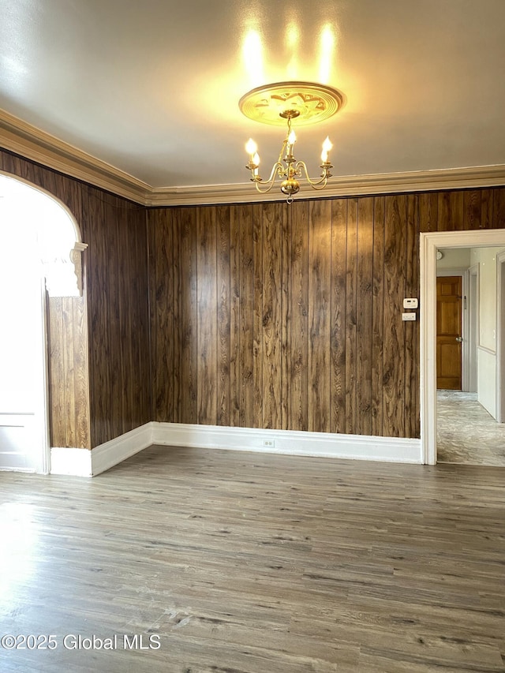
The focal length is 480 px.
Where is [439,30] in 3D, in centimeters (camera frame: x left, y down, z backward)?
(-85, -139, -218)

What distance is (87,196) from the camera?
4312 mm

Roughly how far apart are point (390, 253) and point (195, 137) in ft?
7.30

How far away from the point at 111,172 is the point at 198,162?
81 cm

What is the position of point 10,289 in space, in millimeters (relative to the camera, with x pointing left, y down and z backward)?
(2210, -425, -4395)

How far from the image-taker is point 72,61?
2449mm

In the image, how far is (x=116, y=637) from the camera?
219cm

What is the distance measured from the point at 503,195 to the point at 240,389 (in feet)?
10.4

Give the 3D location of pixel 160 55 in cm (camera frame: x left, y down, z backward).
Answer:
(46, -139, -238)

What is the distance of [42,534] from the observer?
322 cm

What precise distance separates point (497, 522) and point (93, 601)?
2.67 meters

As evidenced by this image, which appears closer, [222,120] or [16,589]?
[16,589]

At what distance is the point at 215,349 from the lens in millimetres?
5207

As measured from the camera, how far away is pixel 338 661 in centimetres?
203

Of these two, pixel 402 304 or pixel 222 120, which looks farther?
pixel 402 304

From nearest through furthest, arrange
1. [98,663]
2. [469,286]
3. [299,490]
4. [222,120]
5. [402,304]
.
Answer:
1. [98,663]
2. [222,120]
3. [299,490]
4. [402,304]
5. [469,286]

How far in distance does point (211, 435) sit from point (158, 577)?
2608 millimetres

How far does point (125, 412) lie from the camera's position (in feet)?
16.1

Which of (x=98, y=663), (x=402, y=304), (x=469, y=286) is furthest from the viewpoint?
(x=469, y=286)

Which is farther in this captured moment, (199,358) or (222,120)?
(199,358)

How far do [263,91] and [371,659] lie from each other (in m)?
2.87

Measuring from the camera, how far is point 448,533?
10.5ft

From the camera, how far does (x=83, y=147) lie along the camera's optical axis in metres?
3.75
